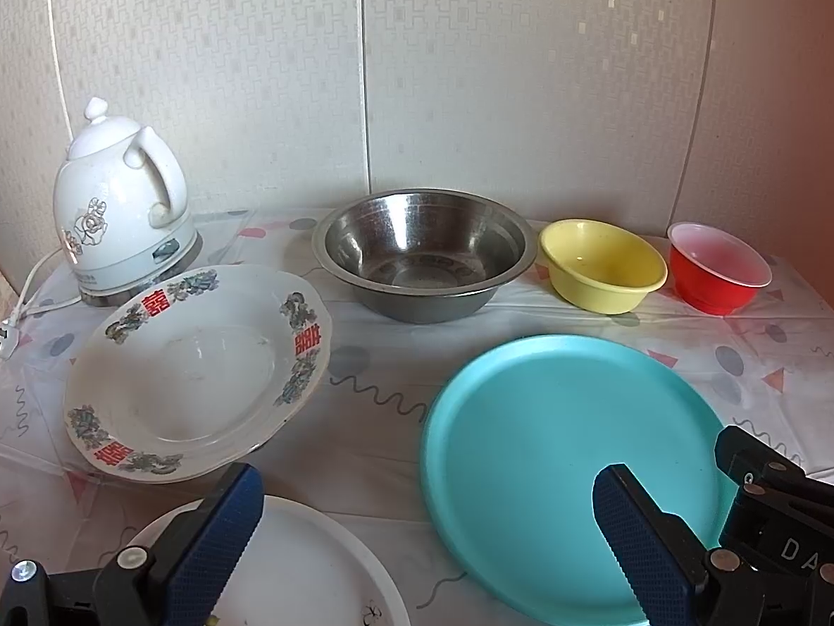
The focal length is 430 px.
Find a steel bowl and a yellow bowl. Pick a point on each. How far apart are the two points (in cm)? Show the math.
Steel bowl: at (416, 254), depth ~ 40.4 cm
Yellow bowl: at (604, 269), depth ~ 38.8 cm
Difference across the image ~ 18.1 cm
Depth difference = 40.4 - 38.8 = 1.6 cm
Distance = sqrt(difference across the image**2 + depth difference**2) = sqrt(18.1**2 + 1.6**2) = 18.2 cm
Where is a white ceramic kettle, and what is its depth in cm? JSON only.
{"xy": [122, 218], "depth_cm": 30.8}
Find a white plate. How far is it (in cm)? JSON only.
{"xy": [197, 371], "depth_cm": 28.3}
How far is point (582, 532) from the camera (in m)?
0.205
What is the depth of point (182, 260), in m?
0.387
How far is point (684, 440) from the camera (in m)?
0.247
